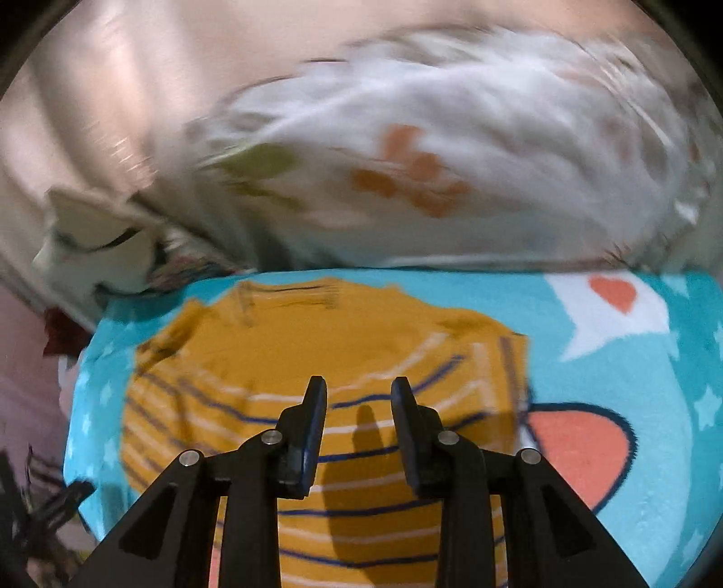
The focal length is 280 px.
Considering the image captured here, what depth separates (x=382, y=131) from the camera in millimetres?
162

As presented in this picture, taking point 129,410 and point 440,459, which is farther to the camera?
point 129,410

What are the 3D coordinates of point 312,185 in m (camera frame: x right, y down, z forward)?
(-0.036, -0.103, 0.210)

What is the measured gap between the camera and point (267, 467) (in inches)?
2.62

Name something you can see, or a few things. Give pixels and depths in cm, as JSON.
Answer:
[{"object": "shirt", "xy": [316, 362], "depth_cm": 23.1}]

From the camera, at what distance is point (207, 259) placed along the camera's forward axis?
1.261 ft

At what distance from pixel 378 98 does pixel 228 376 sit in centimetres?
26.9

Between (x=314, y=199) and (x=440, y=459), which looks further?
(x=314, y=199)

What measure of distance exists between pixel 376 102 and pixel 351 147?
0.039 metres

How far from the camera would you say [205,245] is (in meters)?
0.379

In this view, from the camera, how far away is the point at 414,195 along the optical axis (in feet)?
0.649

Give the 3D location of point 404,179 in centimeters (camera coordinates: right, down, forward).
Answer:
(3.5, -9.6, 18.7)

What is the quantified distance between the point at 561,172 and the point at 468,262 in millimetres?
130

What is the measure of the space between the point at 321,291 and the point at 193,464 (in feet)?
0.771

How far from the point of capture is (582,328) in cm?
19.0

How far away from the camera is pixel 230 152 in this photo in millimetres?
197

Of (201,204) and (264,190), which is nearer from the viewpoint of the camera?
(264,190)

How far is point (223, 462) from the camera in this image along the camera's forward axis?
0.069 meters
